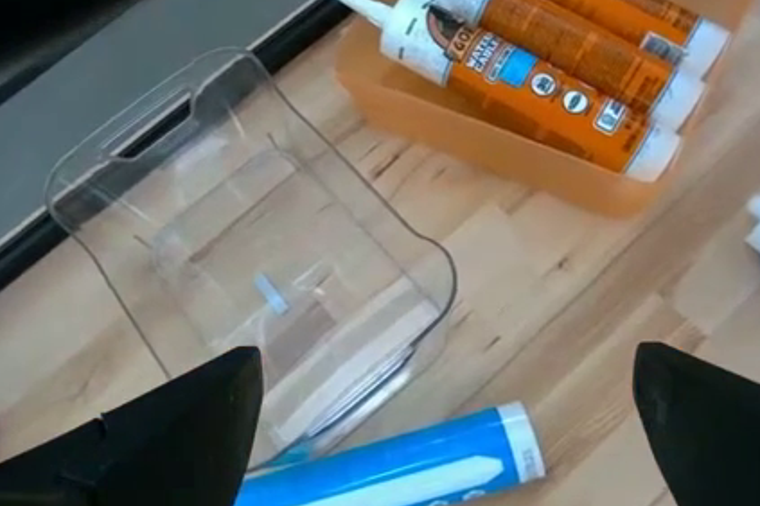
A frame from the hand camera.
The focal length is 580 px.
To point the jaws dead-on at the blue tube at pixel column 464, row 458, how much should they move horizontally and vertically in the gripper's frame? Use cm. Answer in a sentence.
To line the gripper up with the blue tube at pixel column 464, row 458 in its own frame, it should move 2.7 cm to the right and 16.1 cm down.

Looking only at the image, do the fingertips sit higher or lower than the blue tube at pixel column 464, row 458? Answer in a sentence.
The fingertips are higher in the image.

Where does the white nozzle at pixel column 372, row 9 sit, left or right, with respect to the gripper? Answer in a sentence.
Measured against the claw, the white nozzle at pixel column 372, row 9 lies left.

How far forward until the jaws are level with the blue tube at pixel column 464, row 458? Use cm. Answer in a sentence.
Ignoring sideways offset, the blue tube at pixel column 464, row 458 is ahead of the fingertips along the gripper's pointing direction by 18.4 cm.

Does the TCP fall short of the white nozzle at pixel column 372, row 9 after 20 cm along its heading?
Yes

